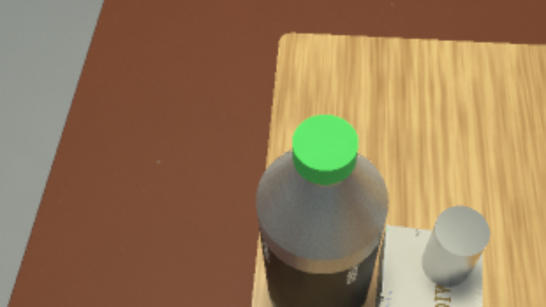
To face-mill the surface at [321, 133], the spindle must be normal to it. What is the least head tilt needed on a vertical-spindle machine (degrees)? 0°
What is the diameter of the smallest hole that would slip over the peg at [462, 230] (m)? 0.031m
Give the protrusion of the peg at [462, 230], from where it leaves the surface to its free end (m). 0.049m
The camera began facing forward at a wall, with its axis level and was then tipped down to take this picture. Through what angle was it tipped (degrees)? 58°
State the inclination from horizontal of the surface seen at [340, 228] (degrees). 59°
